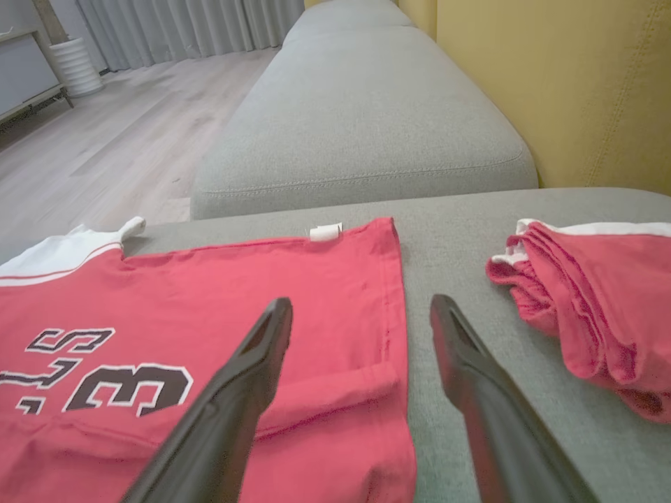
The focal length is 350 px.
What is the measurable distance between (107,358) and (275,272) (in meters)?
0.132

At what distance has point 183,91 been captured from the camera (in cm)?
245.3

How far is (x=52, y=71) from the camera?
242.6 cm

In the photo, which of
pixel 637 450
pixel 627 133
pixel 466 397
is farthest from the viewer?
pixel 627 133

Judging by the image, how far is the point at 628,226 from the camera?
0.241m

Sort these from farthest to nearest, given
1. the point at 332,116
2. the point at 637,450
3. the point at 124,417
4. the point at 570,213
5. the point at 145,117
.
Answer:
the point at 145,117
the point at 332,116
the point at 570,213
the point at 124,417
the point at 637,450

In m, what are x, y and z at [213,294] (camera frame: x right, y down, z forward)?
(-0.096, 0.034, 0.276)

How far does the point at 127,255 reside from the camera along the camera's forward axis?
355 mm

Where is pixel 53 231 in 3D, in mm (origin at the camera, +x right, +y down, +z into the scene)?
(-962, -67, 1213)

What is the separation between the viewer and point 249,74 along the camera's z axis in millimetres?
2568

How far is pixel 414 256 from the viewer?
28.7 centimetres

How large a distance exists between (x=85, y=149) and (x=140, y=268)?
6.299 feet

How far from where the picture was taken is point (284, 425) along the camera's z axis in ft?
0.575

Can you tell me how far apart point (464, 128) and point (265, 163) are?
0.314 m

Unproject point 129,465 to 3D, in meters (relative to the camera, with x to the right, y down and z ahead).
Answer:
(-0.112, 0.116, 0.180)

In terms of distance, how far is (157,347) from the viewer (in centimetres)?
24.0

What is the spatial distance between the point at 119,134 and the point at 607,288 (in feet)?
7.410

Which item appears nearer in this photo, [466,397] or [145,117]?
[466,397]

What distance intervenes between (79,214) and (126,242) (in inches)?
44.83

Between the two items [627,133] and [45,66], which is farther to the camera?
[45,66]

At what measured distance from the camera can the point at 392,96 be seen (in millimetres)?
655

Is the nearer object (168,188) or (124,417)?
(124,417)

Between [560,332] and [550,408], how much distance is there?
43mm
